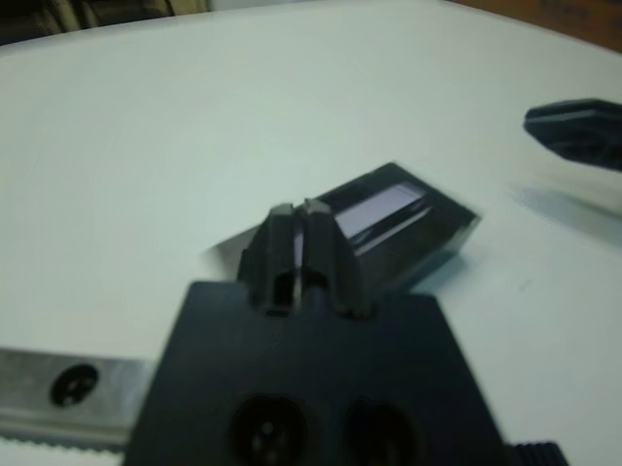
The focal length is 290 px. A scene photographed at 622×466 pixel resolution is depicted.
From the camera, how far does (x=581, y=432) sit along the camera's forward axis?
0.303ft

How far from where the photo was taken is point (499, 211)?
169mm

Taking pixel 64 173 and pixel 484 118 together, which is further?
pixel 484 118

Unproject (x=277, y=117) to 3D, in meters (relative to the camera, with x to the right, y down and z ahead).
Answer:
(-0.014, -0.100, 0.245)

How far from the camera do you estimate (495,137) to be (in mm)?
228

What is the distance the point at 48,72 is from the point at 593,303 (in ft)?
1.661

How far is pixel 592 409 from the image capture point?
97 millimetres

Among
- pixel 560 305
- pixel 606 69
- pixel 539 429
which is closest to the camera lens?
pixel 539 429

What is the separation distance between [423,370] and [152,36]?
52.9cm

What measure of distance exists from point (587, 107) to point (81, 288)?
26.6cm

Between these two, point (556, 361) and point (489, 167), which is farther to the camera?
point (489, 167)

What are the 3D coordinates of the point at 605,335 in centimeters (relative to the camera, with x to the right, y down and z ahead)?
(13.3, 4.3, 11.7)

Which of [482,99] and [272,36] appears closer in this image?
[482,99]

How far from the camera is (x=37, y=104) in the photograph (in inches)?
10.27

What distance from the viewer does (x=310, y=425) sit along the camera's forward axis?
4.0 centimetres

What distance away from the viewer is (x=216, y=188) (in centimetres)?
18.1

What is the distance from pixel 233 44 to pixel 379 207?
14.47 inches

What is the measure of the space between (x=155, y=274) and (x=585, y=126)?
231 mm

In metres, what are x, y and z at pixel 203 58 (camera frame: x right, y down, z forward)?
(-0.109, -0.212, 0.345)

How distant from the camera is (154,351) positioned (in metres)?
0.112

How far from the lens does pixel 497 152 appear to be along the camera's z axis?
0.213 metres

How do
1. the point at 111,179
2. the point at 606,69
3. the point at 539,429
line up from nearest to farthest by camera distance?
the point at 539,429 < the point at 111,179 < the point at 606,69

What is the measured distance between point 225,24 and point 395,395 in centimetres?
56.8
